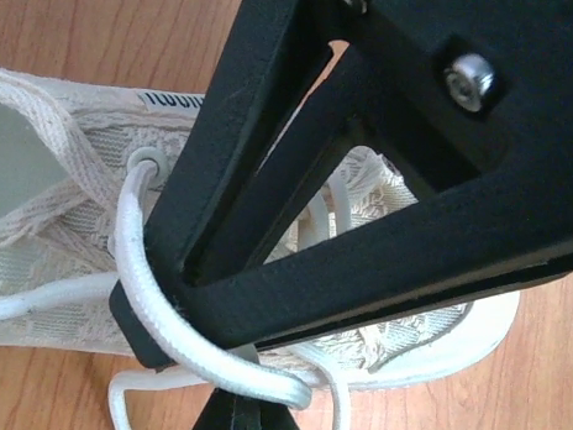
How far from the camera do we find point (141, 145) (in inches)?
4.13

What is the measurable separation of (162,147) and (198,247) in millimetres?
37

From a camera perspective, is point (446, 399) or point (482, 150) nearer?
point (482, 150)

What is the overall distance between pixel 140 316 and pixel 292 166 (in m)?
0.044

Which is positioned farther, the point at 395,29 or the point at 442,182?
the point at 442,182

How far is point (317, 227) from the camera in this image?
139 millimetres

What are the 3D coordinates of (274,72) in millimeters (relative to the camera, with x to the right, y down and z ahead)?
(-2, -21, 74)

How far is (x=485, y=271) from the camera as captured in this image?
63mm

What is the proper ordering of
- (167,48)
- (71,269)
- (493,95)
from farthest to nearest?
(167,48)
(71,269)
(493,95)

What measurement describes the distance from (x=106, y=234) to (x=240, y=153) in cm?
4.6

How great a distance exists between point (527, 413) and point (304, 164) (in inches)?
7.71

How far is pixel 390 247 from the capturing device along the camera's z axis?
6.5cm

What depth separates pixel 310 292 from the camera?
7.0cm

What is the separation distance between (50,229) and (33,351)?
0.249 feet

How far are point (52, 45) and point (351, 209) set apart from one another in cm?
12.6

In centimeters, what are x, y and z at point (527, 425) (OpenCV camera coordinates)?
(11.1, 9.7, 22.6)

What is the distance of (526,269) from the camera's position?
0.084m

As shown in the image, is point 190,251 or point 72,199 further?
point 72,199

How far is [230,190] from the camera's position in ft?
0.257

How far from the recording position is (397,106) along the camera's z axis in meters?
0.091

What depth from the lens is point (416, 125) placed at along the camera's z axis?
90mm

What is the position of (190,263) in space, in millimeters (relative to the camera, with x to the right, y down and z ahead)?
(-16, 8, 81)

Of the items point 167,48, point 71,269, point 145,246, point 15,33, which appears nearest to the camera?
point 145,246
